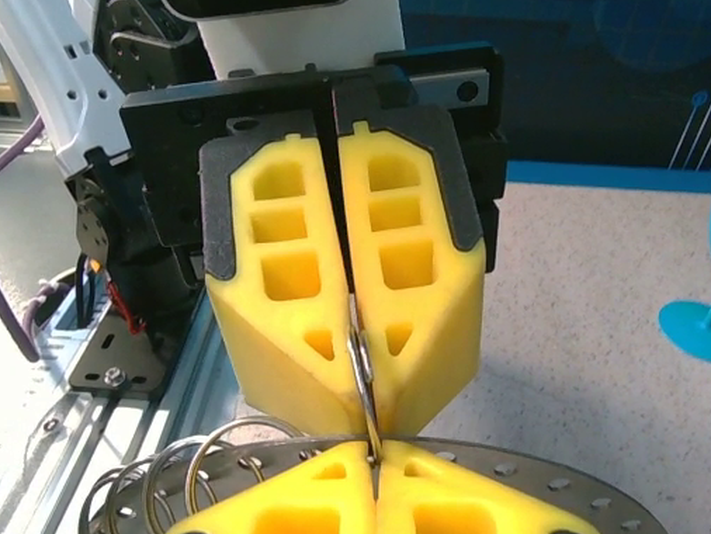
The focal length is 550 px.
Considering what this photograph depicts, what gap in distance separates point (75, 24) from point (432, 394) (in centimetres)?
35.3

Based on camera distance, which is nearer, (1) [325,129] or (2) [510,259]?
(1) [325,129]

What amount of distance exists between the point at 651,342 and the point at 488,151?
1.263 feet

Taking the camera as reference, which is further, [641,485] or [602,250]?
[602,250]

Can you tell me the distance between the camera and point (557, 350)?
17.69 inches

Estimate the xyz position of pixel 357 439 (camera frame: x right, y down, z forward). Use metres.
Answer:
(0.000, 0.029, 0.092)

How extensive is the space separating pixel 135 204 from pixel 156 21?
0.162 metres

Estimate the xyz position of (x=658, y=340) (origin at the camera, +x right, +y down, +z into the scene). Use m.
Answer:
(0.259, 0.063, 0.461)

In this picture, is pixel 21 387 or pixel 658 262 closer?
pixel 21 387

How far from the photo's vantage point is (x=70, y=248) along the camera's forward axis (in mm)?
545

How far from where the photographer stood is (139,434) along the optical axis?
38.1 cm

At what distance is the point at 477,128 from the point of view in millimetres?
156

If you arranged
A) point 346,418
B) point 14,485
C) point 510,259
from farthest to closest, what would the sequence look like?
point 510,259, point 14,485, point 346,418

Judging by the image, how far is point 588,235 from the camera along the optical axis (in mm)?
578

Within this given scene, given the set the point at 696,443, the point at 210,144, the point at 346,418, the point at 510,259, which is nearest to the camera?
the point at 346,418

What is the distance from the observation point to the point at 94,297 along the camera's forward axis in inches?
18.91

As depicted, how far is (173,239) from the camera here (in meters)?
0.157

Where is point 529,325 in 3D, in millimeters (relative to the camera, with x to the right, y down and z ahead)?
(150, 50, 472)

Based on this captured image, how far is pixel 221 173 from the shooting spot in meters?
0.118

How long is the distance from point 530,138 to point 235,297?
674 millimetres

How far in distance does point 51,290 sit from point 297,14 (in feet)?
1.432

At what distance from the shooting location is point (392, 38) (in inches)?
5.89

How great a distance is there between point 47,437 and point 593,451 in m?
0.376
